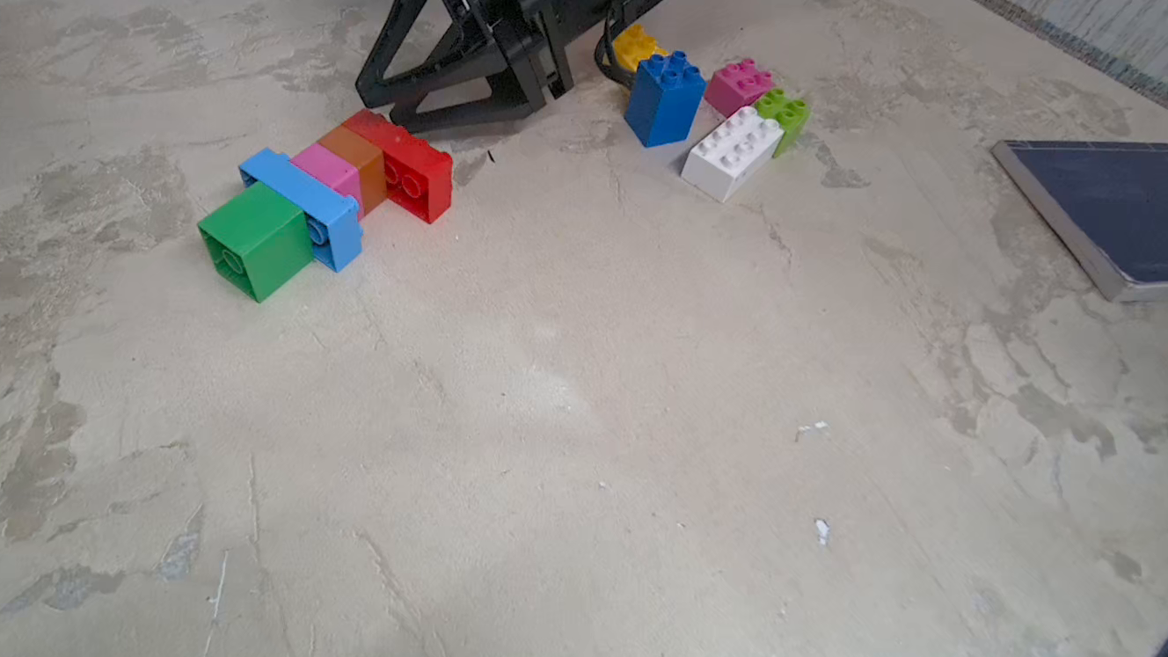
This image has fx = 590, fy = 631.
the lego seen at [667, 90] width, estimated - 4.2 centimeters.
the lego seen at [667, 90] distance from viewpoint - 35.3 centimeters.
